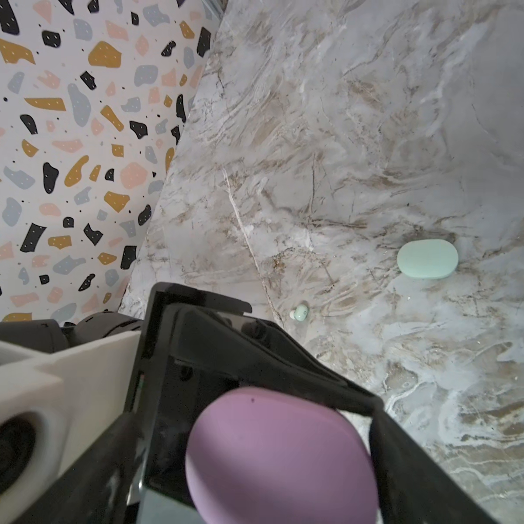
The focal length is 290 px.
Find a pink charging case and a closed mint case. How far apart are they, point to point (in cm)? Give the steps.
Pink charging case: at (278, 453), depth ≈ 9.0 cm
Closed mint case: at (428, 259), depth ≈ 32.5 cm
Gap across the image ≈ 19.5 cm
Depth gap = 32.5 - 9.0 = 23.5 cm
Total distance = √(gap across the image² + depth gap²) = √(19.5² + 23.5²) = 30.5 cm
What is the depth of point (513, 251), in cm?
30.6
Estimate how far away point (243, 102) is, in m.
0.55
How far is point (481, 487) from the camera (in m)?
0.29
